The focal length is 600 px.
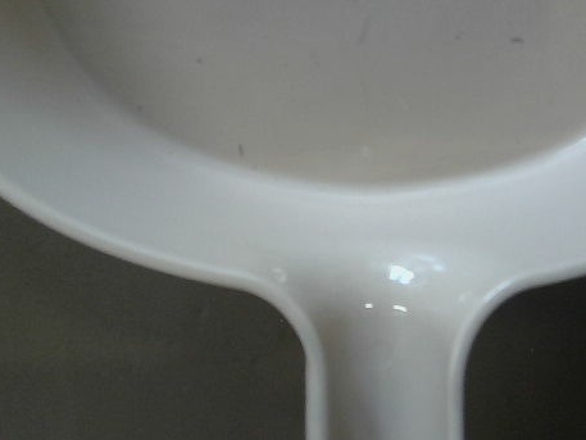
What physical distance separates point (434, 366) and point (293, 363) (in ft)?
0.325

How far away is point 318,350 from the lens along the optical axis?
0.158 metres

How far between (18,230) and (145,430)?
9.6cm

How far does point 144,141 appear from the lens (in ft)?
0.623

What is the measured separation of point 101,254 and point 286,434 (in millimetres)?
106

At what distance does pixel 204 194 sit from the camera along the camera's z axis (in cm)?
18.0

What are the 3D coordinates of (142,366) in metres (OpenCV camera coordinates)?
(-0.061, 0.060, 0.248)

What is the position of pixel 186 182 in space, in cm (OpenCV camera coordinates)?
(-3.2, -1.1, 18.3)

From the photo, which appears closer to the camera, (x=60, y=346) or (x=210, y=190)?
(x=210, y=190)

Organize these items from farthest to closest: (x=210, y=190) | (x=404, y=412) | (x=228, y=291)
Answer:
(x=228, y=291), (x=210, y=190), (x=404, y=412)

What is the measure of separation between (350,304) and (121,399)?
0.432ft

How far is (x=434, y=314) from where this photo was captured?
0.163 m

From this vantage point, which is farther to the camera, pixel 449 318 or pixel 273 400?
pixel 273 400

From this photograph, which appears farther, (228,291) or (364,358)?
(228,291)

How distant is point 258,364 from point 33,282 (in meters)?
0.094

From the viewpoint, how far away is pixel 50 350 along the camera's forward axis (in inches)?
9.74

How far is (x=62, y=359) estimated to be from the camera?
0.814 feet

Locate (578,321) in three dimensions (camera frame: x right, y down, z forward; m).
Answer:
(0.116, 0.041, 0.236)

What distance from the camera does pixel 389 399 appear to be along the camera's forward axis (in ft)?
0.505

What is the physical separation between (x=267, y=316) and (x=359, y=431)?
0.308 feet

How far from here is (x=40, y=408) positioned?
9.97 inches

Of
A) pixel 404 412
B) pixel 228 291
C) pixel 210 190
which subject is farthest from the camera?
pixel 228 291

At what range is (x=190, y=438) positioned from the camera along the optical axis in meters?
0.254
